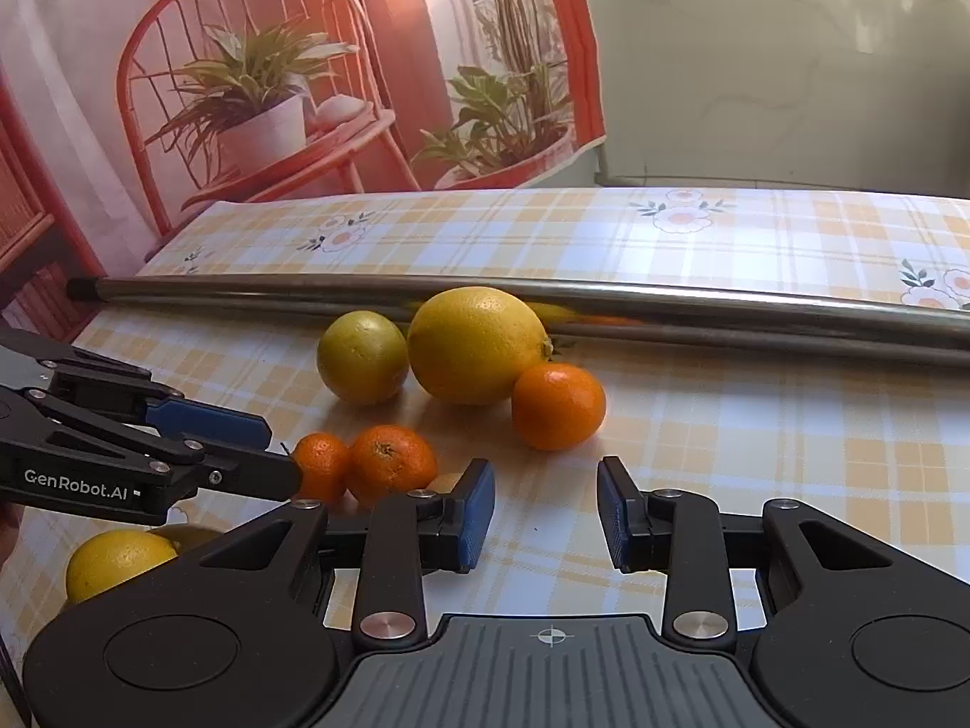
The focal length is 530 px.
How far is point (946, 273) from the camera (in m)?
0.251
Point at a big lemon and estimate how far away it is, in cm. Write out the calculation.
Location: (472, 340)
Edges: (425, 390), (518, 299)
Span in pixels = √((518 − 425)² + (390 − 299)²) = 130 px
Actual span ≈ 5.8 cm
Depth = focal length × actual span / span in pixels = 530 × 5.8 / 130 = 23.6 cm
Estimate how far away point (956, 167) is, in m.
1.009
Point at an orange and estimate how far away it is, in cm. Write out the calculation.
Location: (555, 401)
Edges: (512, 406), (605, 406)
Span in pixels = 605 − 512 = 93 px
Actual span ≈ 3.7 cm
Depth = focal length × actual span / span in pixels = 530 × 3.7 / 93 = 21.1 cm
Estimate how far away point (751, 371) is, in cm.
23.1
